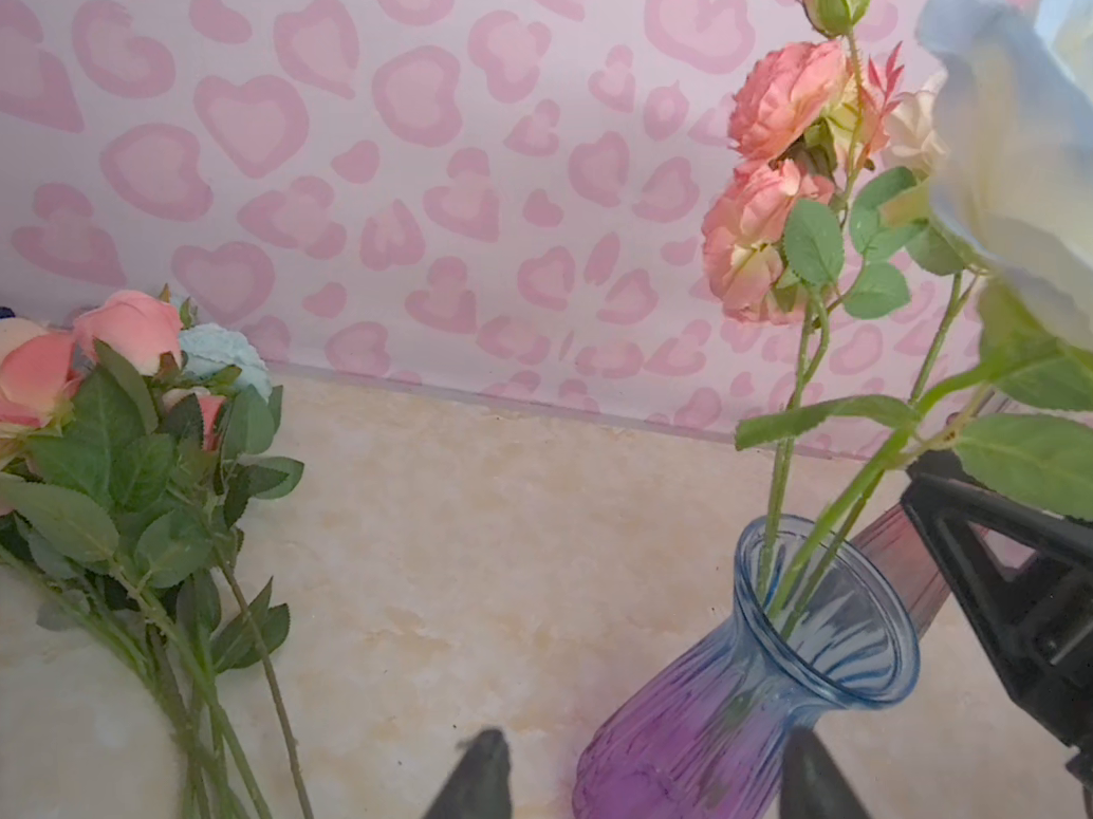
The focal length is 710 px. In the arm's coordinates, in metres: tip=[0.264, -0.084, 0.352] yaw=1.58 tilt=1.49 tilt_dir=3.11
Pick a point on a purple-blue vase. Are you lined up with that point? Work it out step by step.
Purple-blue vase: pixel (678, 769)
Going straight down, the gripper lands: below the picture
Gap right in the picture ≈ 0.133 m
Gap up in the picture ≈ 0.156 m
Picture right, in the arm's axes = (cos(yaw), sin(yaw)) = (cos(1.58), sin(1.58)) = (-0.009, 1.000)
Picture up, in the arm's axes = (-sin(yaw), cos(yaw)) = (-1.000, -0.009)
Move = gap right * picture right + gap up * picture up = 0.133 * (-0.009, 1.000) + 0.156 * (-1.000, -0.009) = (-0.157, 0.132) m
New position = tip + move = (0.264, -0.084) + (-0.157, 0.132) = (0.107, 0.048) m
Length of the move = sqrt((-0.157)^2 + 0.132^2) = 0.205 m
Lined up (within 0.02 m)? 0.205 >= 0.02, so no
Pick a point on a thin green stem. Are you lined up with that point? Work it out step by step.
Thin green stem: pixel (226, 562)
Going straight down, the gripper lands: below the picture
Gap right in the picture ≈ -0.125 m
Gap up in the picture ≈ 0.251 m
Picture right, in the arm's axes = (cos(yaw), sin(yaw)) = (cos(1.58), sin(1.58)) = (-0.009, 1.000)
Picture up, in the arm's axes = (-sin(yaw), cos(yaw)) = (-1.000, -0.009)
Move = gap right * picture right + gap up * picture up = -0.125 * (-0.009, 1.000) + 0.251 * (-1.000, -0.009) = (-0.250, -0.127) m
New position = tip + move = (0.264, -0.084) + (-0.250, -0.127) = (0.014, -0.211) m
Length of the move = sqrt((-0.250)^2 + (-0.127)^2) = 0.280 m
Lined up (within 0.02 m)? 0.280 >= 0.02, so no
